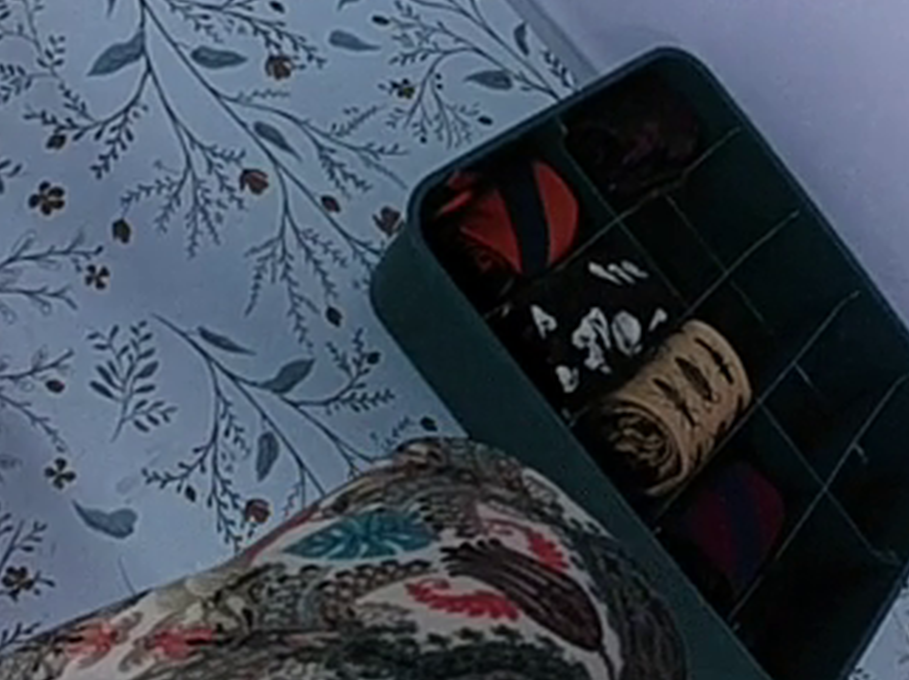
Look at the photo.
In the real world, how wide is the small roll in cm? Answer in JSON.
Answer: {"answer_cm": 5.0}
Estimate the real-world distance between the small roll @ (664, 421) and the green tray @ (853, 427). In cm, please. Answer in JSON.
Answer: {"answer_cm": 15.7}
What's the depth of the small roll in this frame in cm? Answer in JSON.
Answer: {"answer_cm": 42.2}
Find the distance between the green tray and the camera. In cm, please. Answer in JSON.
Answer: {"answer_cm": 52.1}
